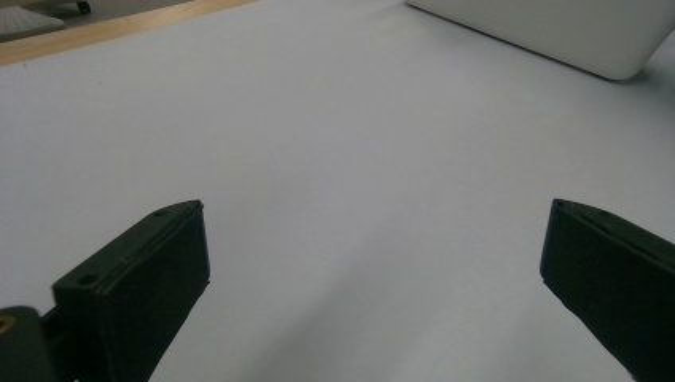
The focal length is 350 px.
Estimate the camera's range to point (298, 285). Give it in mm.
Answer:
approximately 164 millimetres
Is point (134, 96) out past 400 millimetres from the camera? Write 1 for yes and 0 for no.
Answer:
0
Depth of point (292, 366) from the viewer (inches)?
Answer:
approximately 5.5 inches
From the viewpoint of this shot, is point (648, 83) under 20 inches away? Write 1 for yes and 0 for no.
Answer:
1
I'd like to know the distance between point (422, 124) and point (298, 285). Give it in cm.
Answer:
approximately 15.8 centimetres
